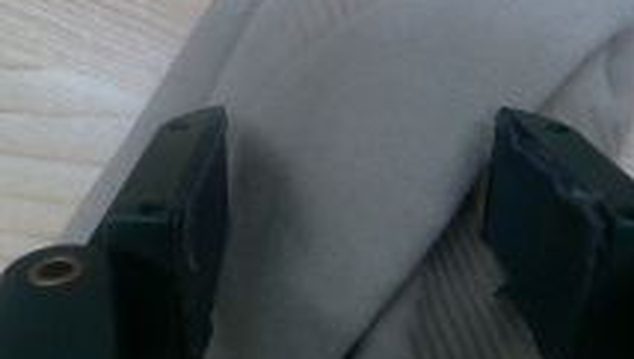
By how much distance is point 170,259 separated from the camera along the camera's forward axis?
0.220 ft

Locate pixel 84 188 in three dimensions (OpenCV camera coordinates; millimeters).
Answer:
(-43, 2, 119)

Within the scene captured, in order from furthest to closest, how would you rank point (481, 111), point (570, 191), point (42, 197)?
point (42, 197)
point (481, 111)
point (570, 191)

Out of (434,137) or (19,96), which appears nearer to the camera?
(434,137)

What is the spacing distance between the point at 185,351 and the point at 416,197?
0.129ft

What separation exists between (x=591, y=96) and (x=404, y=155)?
0.108 ft

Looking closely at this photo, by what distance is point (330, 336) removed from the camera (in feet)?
0.29

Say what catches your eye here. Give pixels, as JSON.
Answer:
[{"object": "flat beige fabric glove", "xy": [439, 1]}]

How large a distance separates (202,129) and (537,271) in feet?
0.15

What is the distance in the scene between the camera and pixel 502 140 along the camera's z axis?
0.09 meters

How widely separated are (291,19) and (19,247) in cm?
6.3

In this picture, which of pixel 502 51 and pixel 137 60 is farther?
pixel 137 60

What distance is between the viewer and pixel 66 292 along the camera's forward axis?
0.06 metres

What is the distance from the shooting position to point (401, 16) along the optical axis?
100mm

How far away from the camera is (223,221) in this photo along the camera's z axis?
0.09m

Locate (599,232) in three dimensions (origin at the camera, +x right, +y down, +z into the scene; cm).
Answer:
(2.9, 0.5, 6.8)

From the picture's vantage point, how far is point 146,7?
0.13 m

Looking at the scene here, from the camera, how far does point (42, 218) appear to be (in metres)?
0.12
